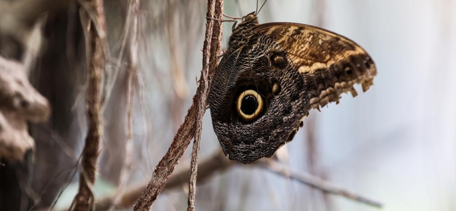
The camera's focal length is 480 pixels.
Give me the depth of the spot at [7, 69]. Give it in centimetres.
25.4 centimetres
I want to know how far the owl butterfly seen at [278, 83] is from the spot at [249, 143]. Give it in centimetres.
3.5 centimetres
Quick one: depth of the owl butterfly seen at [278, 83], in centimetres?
24.5 centimetres
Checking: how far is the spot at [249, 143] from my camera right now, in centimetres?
23.5 centimetres
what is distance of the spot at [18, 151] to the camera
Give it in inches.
9.4 inches
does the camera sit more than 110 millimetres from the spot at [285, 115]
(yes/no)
Yes
